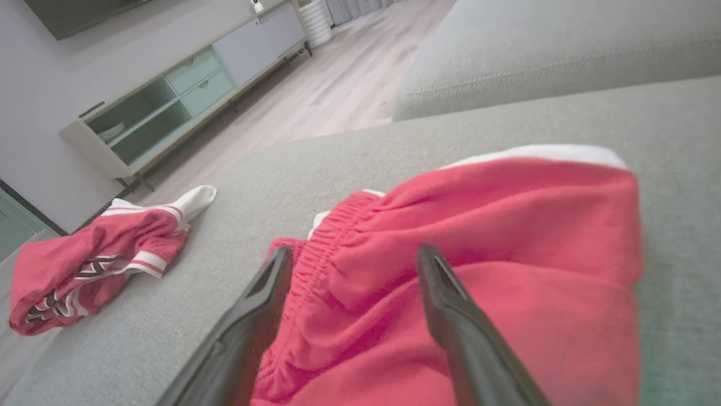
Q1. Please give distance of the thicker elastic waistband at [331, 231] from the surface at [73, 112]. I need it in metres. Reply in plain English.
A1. Measured in 3D, the distance from the thicker elastic waistband at [331, 231] to the surface at [73, 112] is 2.42 m.

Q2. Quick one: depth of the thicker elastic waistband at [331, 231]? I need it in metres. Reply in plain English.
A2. The distance between the camera and the thicker elastic waistband at [331, 231] comes out to 0.13 m.

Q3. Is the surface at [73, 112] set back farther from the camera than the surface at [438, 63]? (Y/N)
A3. Y

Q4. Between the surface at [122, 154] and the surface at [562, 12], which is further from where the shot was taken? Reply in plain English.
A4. Of the surface at [562, 12] and the surface at [122, 154], the more remote from the camera is the surface at [122, 154].

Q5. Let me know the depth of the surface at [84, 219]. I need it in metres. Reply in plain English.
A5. The surface at [84, 219] appears at a camera distance of 1.81 m.

